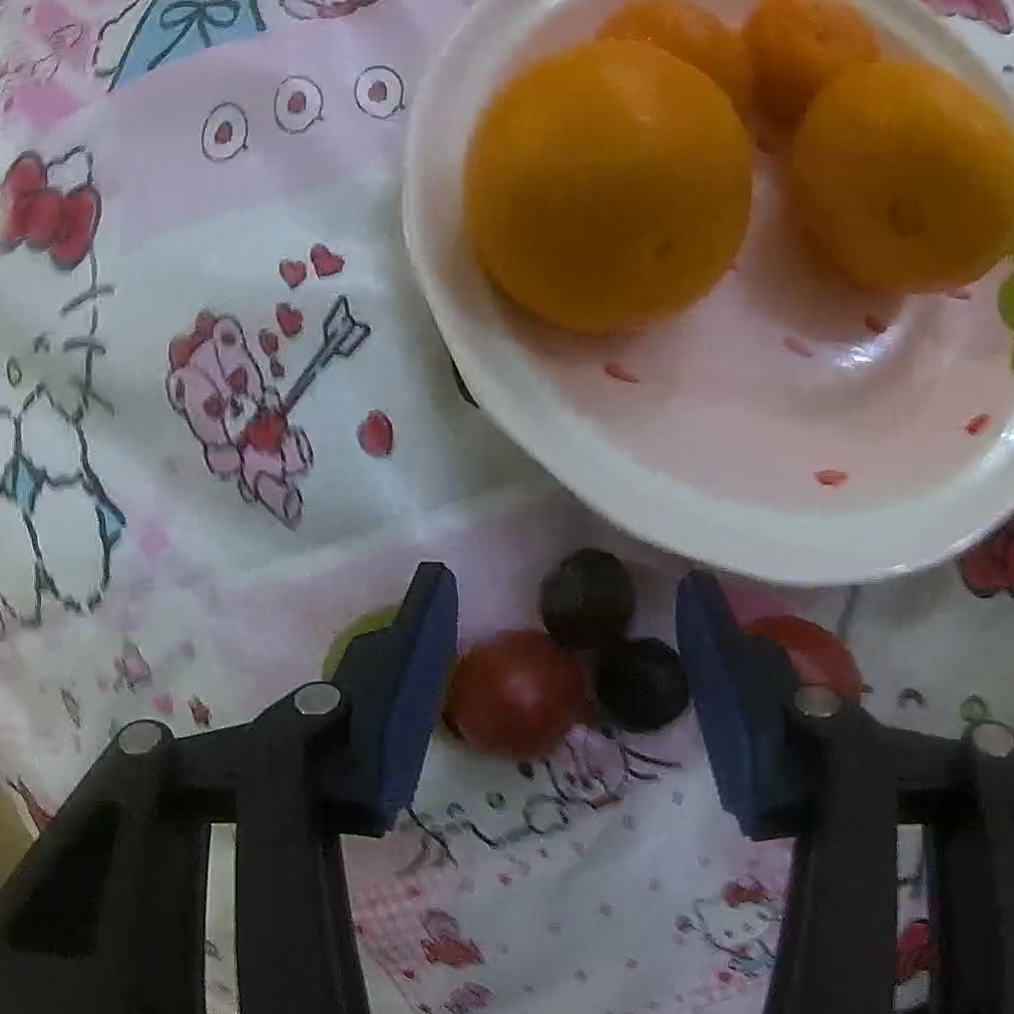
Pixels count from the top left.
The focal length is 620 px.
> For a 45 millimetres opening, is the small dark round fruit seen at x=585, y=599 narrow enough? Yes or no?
yes
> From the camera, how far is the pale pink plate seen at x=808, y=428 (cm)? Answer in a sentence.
From the lens, the pale pink plate seen at x=808, y=428 is about 15.0 centimetres away.
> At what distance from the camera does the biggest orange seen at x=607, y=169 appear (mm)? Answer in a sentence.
Relative to the camera, the biggest orange seen at x=607, y=169 sits at a depth of 103 millimetres.
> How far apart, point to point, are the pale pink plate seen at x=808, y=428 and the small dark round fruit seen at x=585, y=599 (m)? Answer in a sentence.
The Euclidean distance from the pale pink plate seen at x=808, y=428 to the small dark round fruit seen at x=585, y=599 measures 0.072 metres.
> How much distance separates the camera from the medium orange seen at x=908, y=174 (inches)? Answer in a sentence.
From where the picture was taken, the medium orange seen at x=908, y=174 is about 4.5 inches away.
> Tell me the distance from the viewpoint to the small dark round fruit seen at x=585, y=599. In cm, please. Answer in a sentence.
The distance from the camera to the small dark round fruit seen at x=585, y=599 is 12.9 centimetres.
